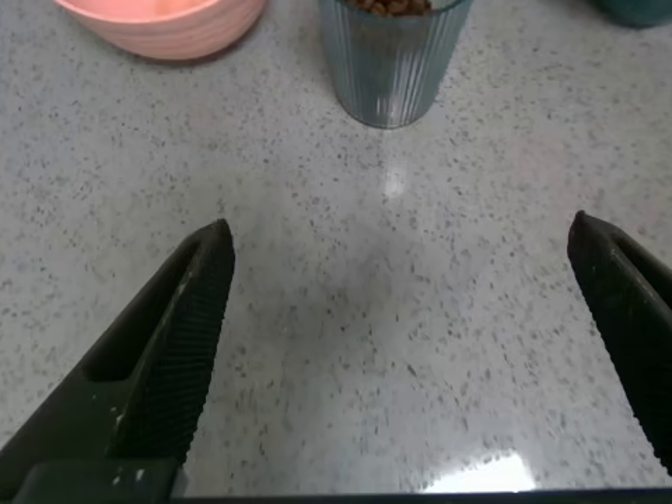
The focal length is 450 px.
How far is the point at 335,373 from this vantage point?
266 millimetres

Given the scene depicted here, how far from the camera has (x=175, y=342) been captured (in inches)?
3.42

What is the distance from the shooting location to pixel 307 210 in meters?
0.296

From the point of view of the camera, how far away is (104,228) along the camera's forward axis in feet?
0.988

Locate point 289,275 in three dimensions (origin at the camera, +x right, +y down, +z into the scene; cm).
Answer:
(-2.9, 1.4, 28.4)

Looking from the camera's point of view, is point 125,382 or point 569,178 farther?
point 569,178

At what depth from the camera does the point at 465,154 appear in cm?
30.0

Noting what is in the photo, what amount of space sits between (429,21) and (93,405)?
20.8 centimetres

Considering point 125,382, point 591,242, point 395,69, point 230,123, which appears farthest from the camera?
point 230,123

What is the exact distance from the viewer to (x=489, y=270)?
0.277 meters

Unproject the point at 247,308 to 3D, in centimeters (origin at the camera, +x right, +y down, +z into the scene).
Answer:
(-5.4, 3.5, 28.0)

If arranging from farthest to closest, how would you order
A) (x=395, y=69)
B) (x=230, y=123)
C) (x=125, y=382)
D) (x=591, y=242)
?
(x=230, y=123) → (x=395, y=69) → (x=591, y=242) → (x=125, y=382)

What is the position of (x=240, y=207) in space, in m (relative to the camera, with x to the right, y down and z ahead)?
(-0.062, -0.029, 0.300)

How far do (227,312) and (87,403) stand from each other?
210mm

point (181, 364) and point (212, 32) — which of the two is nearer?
point (181, 364)

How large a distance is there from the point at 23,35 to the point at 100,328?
23.4cm

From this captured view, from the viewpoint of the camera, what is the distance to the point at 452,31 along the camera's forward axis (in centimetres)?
22.5

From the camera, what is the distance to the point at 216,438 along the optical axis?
260 mm

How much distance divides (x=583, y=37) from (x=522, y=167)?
11.6cm

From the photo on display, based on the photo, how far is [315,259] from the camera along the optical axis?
28.6 centimetres

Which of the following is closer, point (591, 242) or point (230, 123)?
point (591, 242)

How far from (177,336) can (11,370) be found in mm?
255

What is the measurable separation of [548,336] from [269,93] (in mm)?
247
